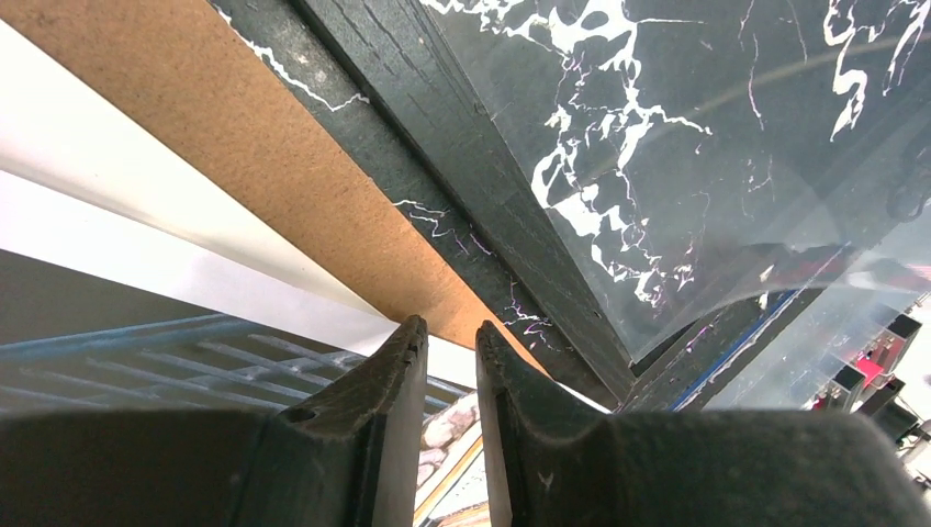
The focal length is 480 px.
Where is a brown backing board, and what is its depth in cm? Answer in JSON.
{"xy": [156, 54], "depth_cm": 8.7}
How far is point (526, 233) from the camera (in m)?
0.168
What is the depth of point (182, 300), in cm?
11.5
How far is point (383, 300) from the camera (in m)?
0.149
